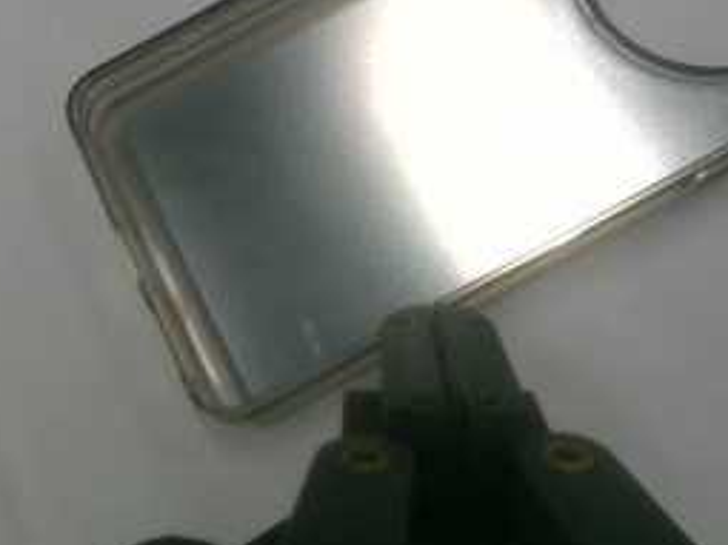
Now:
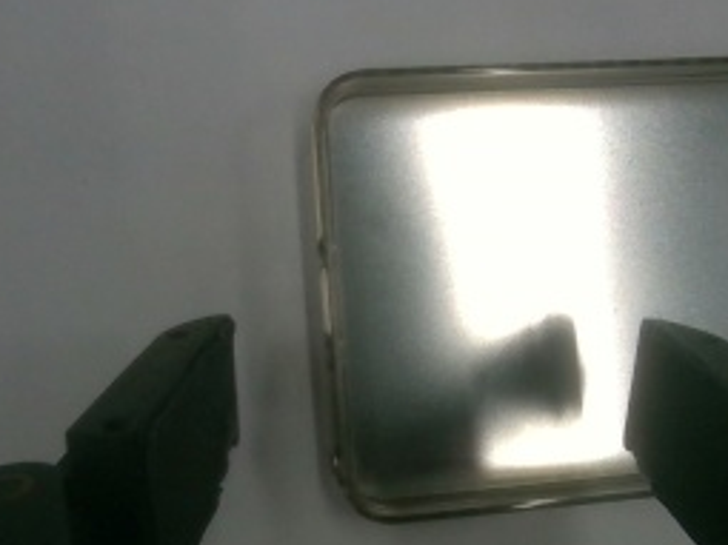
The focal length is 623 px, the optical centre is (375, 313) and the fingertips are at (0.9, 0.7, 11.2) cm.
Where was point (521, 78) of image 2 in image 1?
[231, 15]
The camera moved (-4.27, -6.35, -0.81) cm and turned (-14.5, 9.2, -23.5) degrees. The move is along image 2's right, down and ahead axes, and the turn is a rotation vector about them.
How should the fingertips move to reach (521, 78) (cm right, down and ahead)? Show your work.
Same point in image 1: (231, 15)
Lens distortion: small
With the camera's turn undone = (231, 15) rotated by (14.5, -9.2, 23.5) degrees = (287, -292)
Disparity in y = -292 - 78 = -370 px
Pixels from centre = -292 - 313 = -605 px
Depth = (focal length * move down - pixels from centre * move ahead) / disparity = (623 * (-6.35) - (-605) * (-0.81)) / (-370) = (-3956.05 - 490.05) / (-370) = -4446.1 / (-370) = 12.0 cm
Right of the camera = (x - centre x) * depth / focal length = (521 - 375) * 12.0 / 623 = 2.8 cm
Down from the camera = (y - centre y) * depth / focal length = (78 - 313) * 12.0 / 623 = -4.5 cm
From the fingertips = (right, down, depth) - fingertips = (2.8, -4.5, 12.0) - (0.9, 0.7, 11.2) = (1.9, -5.2, 0.8) cm
Between the fingers? no
